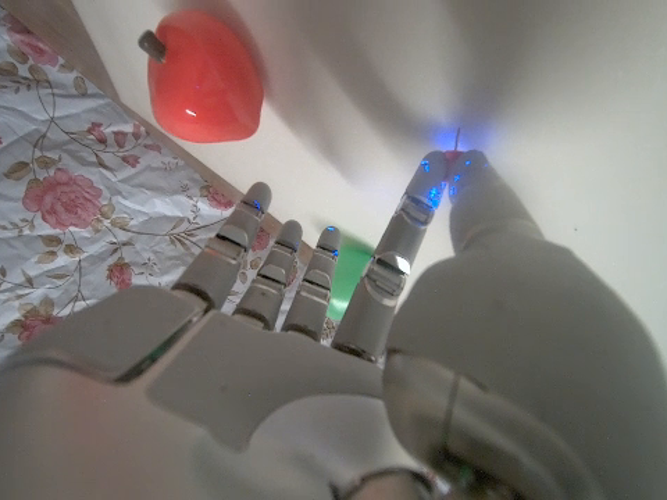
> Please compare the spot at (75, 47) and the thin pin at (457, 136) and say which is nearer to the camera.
Pretty sure it's the thin pin at (457, 136).
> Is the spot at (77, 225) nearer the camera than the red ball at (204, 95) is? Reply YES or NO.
NO
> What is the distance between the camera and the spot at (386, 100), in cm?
The depth is 14 centimetres.
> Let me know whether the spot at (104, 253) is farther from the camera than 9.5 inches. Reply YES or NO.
YES
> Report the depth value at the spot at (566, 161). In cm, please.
Looks like 12 centimetres.
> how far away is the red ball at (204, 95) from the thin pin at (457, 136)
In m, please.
My estimate is 0.12 metres.
